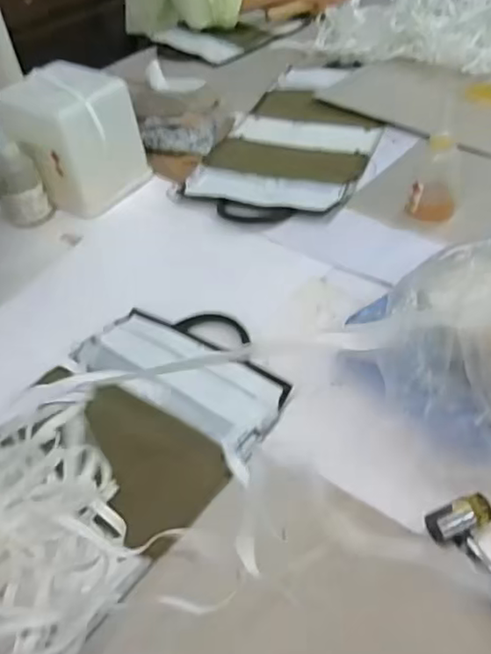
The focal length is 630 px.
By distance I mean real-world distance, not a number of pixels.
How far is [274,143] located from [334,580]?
78.8 centimetres

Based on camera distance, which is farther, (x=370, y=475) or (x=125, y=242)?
(x=125, y=242)

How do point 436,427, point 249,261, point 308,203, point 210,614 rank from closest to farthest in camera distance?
point 210,614
point 436,427
point 249,261
point 308,203

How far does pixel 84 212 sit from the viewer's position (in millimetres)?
916

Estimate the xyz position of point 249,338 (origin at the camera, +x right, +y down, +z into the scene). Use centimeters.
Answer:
(0.5, 1.3, 71.0)

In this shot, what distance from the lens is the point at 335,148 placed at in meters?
1.02

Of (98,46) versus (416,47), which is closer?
(416,47)

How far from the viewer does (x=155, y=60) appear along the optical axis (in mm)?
1287

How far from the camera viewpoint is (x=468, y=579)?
47.4cm

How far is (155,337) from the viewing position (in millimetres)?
714

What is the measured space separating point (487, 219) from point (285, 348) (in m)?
0.44

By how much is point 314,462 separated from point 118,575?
19.6 cm

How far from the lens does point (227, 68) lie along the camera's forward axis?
1266 millimetres

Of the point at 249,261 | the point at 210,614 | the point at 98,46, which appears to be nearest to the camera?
the point at 210,614

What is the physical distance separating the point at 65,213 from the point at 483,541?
715 millimetres

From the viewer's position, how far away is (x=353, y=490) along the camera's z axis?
0.57m

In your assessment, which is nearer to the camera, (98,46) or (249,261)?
(249,261)

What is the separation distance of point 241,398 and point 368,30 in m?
0.95

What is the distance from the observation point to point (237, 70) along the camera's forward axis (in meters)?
1.26

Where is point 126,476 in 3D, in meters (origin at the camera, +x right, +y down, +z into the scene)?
(-0.106, 0.135, 0.571)

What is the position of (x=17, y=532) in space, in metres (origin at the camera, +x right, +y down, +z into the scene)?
(-0.193, 0.174, 0.541)

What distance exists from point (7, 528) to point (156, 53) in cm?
107.1

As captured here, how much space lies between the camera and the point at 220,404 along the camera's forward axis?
24.98 inches
